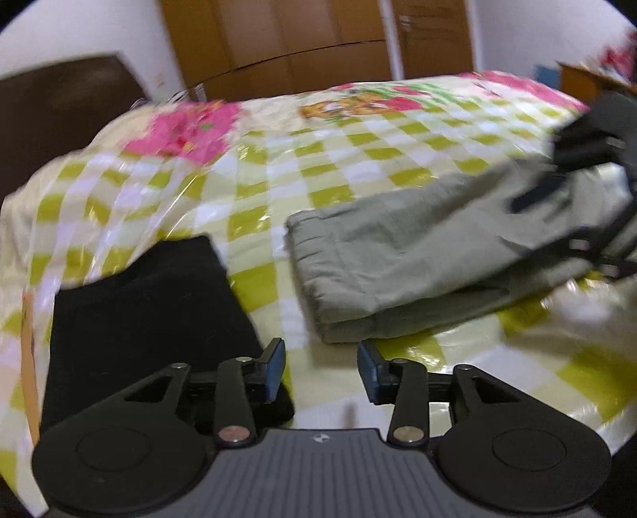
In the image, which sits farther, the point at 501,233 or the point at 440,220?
the point at 440,220

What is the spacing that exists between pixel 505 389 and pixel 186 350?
20.7cm

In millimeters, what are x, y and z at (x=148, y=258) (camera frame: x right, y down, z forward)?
(-190, -19, 288)

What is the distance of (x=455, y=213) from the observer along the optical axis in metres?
0.288

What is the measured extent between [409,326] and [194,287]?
193 millimetres

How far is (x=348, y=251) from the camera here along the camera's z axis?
0.938ft

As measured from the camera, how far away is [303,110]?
2.768ft

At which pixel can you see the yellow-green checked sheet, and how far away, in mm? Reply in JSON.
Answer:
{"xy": [254, 222], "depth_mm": 370}

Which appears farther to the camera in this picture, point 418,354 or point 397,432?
point 418,354

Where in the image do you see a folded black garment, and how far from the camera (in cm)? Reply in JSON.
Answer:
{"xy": [139, 318], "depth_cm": 22.7}

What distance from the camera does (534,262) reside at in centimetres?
21.9

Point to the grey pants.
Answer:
(398,255)

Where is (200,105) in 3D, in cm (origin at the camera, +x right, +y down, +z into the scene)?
(-54.6, -77.4, 110.6)

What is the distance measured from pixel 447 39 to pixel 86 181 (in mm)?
3416

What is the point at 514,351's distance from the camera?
7.22 inches

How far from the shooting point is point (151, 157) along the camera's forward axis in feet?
1.921

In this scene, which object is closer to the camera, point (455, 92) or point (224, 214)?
point (224, 214)

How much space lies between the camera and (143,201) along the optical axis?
45.9cm

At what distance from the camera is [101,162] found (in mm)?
471

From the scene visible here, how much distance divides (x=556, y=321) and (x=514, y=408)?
19.3cm
